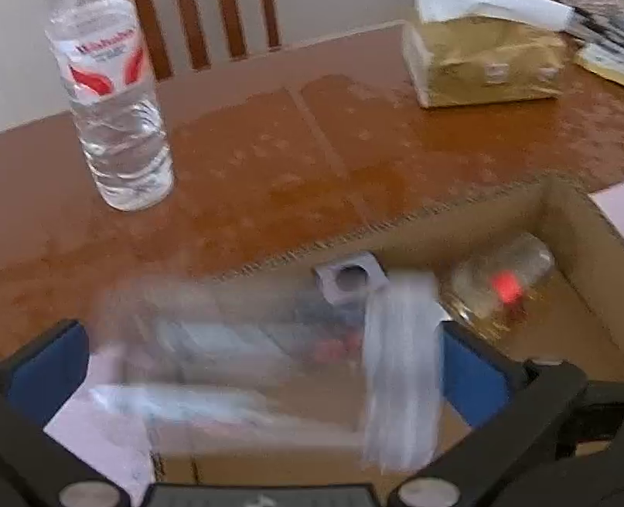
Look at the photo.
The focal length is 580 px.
how far is it the spot at pixel 146,5 to the spot at pixel 313,466
(in inches) Digits only. -> 39.5
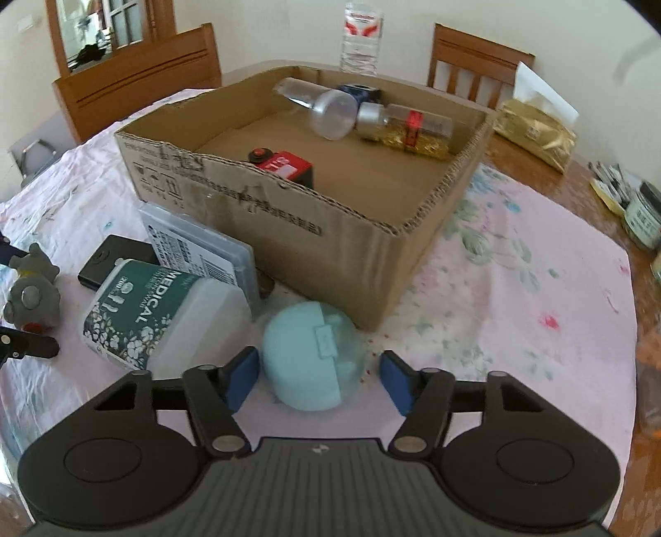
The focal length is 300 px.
how far is it the spot at pixel 430,210 to the spot at pixel 78,296
(in inches) Digits only. -> 9.8
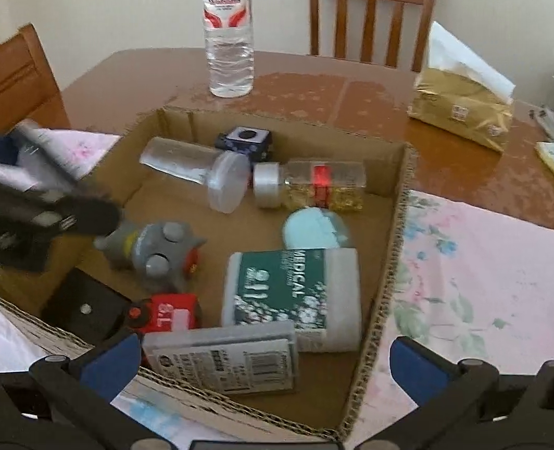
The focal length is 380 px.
how far is it the spot at pixel 104,284 to the spot at pixel 63,128
(in inches) Digits only. -> 13.5
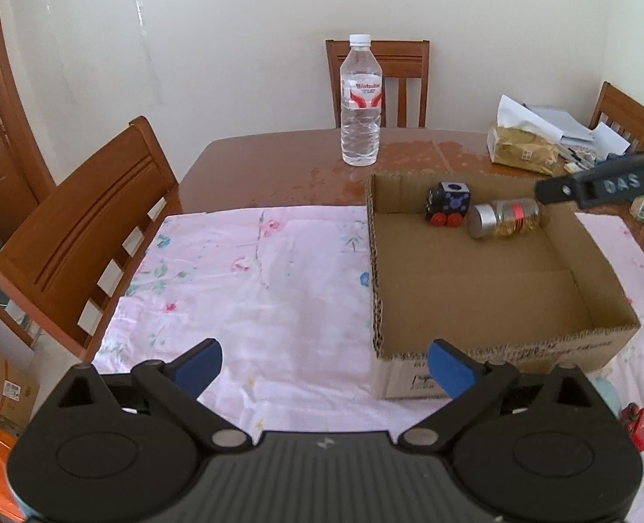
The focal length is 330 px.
how far is it the spot at pixel 57,367 to the spot at pixel 495,370
(in inches) Digits only. -> 71.1
